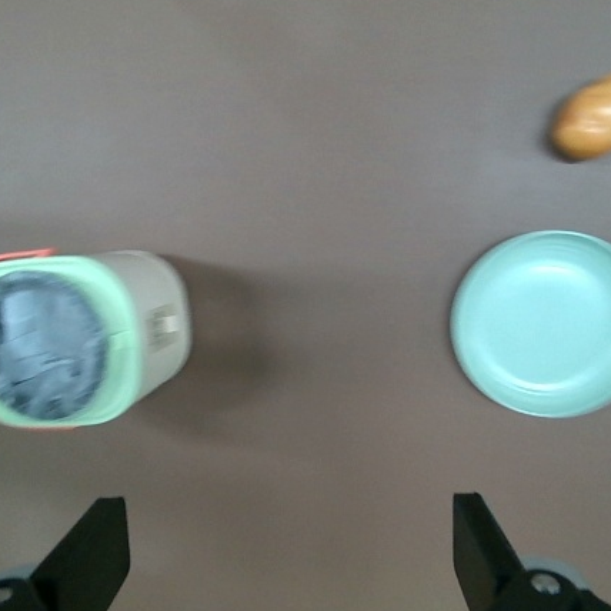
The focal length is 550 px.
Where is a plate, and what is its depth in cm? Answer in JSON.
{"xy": [554, 313], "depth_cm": 58.2}
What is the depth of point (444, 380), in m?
0.622
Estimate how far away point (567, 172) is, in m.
0.570
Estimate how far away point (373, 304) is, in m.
0.623
